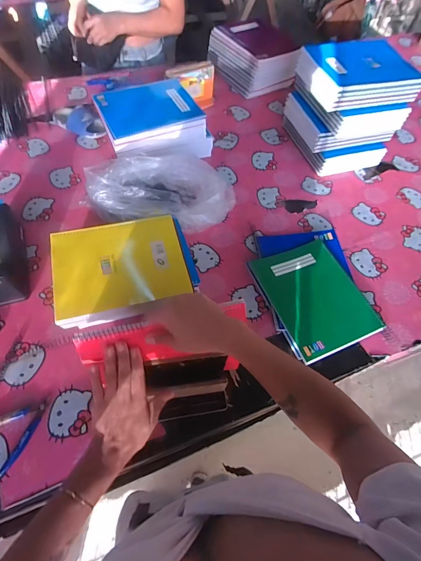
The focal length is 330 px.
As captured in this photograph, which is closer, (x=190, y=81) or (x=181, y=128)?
(x=181, y=128)

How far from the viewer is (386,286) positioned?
0.792 m

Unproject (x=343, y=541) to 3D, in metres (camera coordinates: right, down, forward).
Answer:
(0.098, 0.192, 0.237)

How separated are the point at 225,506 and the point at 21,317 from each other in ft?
1.876

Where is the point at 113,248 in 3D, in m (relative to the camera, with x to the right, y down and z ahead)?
(-0.199, -0.064, 0.666)

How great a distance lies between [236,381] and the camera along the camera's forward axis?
2.089 ft

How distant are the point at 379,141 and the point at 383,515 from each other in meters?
0.966

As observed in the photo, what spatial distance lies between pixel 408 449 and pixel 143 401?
1564 mm

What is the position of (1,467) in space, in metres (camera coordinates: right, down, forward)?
(-0.348, 0.312, 0.533)

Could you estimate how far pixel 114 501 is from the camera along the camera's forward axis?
1.297m

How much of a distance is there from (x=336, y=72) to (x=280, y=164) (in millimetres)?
260

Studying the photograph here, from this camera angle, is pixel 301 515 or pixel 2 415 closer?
pixel 301 515

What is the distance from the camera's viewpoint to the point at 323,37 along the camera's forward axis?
2.210 m

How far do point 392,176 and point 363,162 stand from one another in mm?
114

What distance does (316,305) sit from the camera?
721 mm

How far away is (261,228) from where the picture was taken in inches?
33.55

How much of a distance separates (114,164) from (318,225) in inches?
21.33

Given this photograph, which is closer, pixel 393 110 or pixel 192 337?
pixel 192 337

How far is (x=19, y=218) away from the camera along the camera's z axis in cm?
81.2

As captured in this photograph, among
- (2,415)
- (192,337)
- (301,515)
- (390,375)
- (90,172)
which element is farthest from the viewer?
(390,375)

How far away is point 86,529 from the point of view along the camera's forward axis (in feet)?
4.029

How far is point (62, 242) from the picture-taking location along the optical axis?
25.74 inches

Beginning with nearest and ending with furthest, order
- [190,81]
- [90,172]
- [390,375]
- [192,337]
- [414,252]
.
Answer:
[192,337], [90,172], [414,252], [190,81], [390,375]
